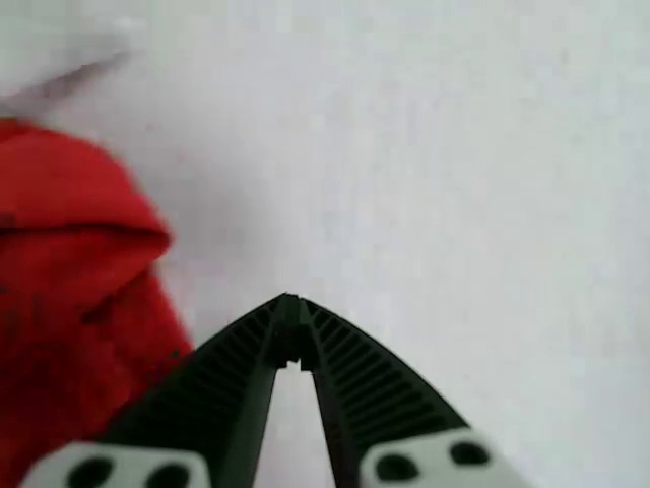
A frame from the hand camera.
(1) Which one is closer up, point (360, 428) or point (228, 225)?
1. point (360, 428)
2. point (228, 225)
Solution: 1
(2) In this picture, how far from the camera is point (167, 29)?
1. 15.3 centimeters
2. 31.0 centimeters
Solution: 1
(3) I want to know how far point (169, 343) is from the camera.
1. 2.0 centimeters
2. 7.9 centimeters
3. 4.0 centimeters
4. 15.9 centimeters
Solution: 4
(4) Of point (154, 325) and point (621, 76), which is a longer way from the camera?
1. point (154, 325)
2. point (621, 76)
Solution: 1
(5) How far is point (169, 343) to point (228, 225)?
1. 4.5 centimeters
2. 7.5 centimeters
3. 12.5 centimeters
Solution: 1
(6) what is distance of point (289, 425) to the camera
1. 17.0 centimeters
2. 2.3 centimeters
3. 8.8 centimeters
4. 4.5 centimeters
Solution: 1
